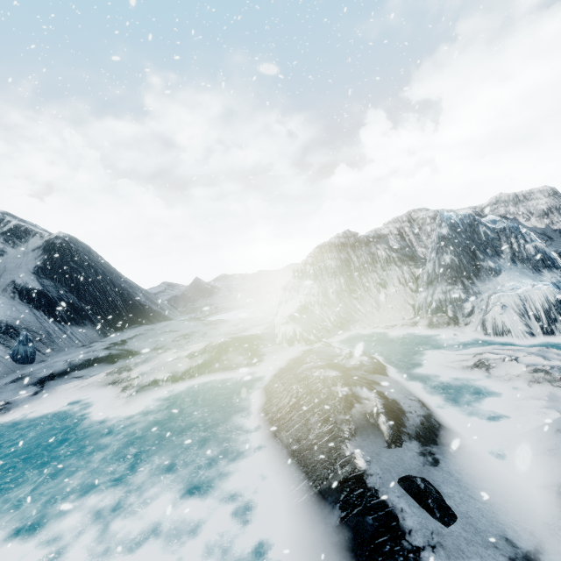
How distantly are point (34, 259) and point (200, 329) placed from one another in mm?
18242

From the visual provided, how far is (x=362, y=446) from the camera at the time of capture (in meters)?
5.25

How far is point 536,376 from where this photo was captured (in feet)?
22.3

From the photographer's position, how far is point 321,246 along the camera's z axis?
18031 mm

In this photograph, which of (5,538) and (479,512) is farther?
(5,538)

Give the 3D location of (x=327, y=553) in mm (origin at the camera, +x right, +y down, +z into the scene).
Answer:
(635, 3696, 3797)

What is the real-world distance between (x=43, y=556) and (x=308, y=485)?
185 inches

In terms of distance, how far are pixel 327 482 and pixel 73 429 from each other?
887 centimetres

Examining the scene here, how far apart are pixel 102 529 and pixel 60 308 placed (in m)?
23.2

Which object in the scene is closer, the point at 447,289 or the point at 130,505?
the point at 130,505

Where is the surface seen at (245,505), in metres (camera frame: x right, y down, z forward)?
(-0.63, 4.06, 5.07)

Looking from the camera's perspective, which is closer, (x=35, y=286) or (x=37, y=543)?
(x=37, y=543)

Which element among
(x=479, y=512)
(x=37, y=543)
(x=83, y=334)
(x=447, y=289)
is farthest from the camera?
(x=83, y=334)

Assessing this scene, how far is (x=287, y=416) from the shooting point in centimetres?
679

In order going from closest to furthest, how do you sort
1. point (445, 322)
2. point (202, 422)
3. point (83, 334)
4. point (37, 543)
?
1. point (37, 543)
2. point (202, 422)
3. point (445, 322)
4. point (83, 334)

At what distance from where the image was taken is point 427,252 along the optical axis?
710 inches

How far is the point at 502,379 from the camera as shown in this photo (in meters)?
7.17

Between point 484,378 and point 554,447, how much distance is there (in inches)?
109

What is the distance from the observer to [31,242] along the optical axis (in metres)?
28.6

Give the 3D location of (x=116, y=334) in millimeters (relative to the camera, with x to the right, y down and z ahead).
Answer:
(-14072, 4616, 24016)

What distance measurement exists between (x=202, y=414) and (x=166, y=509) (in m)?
3.42

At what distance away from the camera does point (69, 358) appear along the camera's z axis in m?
16.5

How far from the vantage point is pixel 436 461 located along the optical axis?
15.8 ft
